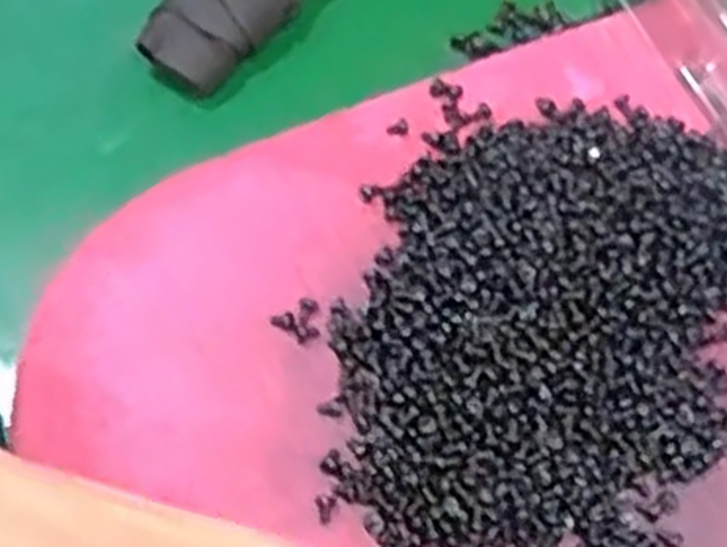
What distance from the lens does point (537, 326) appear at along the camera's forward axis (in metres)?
0.303

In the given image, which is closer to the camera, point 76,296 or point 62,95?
point 76,296

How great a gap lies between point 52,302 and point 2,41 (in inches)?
3.62

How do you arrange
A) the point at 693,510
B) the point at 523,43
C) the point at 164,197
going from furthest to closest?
the point at 523,43 → the point at 164,197 → the point at 693,510

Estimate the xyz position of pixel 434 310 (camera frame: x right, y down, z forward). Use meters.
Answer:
(0.019, 0.010, 0.306)

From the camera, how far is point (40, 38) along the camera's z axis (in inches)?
13.78

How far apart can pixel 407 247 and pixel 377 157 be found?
32 mm

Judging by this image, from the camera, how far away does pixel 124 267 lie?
31.7cm

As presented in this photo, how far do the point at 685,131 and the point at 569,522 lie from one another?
0.126 meters

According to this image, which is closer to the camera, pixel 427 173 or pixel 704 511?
pixel 704 511

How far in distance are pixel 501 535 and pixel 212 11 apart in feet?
0.597

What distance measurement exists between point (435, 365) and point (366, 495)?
38mm

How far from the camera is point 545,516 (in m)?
0.291

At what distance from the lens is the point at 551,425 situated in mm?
298

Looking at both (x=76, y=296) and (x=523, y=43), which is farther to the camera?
(x=523, y=43)

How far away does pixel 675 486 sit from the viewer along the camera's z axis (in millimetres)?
297

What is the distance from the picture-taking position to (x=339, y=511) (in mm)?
291

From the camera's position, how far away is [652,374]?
0.306m

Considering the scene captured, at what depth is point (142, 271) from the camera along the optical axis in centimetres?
31.7

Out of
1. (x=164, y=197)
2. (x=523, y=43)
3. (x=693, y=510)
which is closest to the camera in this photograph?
(x=693, y=510)

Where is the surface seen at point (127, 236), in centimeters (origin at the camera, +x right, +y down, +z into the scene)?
(-6.7, -1.1, 32.2)

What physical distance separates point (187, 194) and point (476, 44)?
10.7 cm

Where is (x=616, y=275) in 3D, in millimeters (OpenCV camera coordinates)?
(69, 1, 312)
